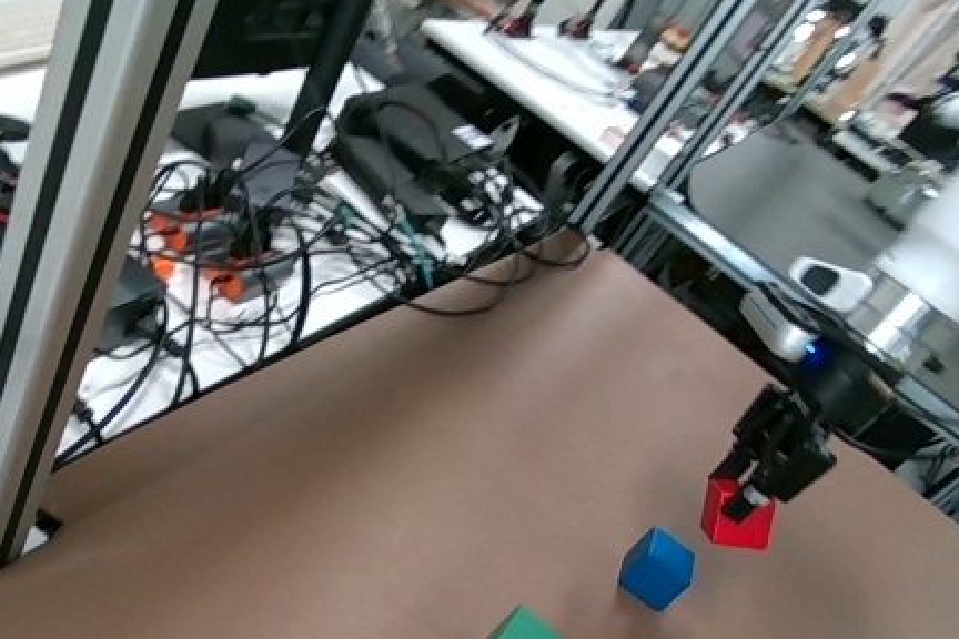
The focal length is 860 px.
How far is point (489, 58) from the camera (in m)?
2.170
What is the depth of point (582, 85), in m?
2.445
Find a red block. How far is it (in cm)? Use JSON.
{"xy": [724, 531], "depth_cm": 79.8}
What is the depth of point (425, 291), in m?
1.083
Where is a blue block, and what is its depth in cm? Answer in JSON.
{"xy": [660, 564], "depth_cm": 80.2}
